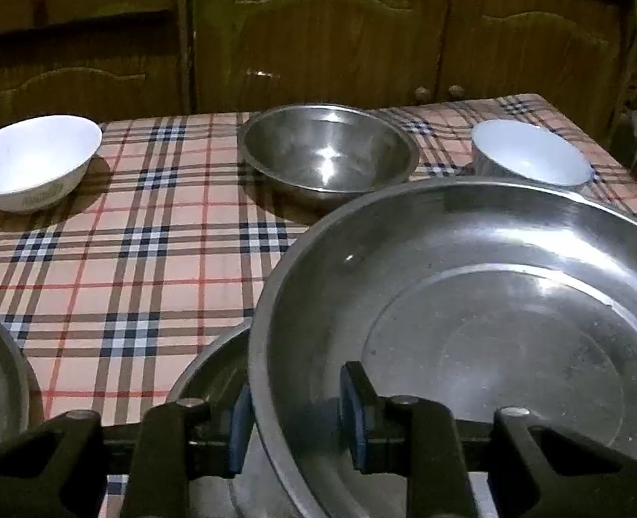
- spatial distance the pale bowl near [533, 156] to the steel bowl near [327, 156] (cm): 23
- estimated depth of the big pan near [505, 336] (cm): 21
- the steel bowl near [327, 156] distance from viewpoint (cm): 52
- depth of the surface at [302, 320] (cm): 19
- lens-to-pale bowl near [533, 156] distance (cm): 51
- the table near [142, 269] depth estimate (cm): 39
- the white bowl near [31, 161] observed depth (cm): 46
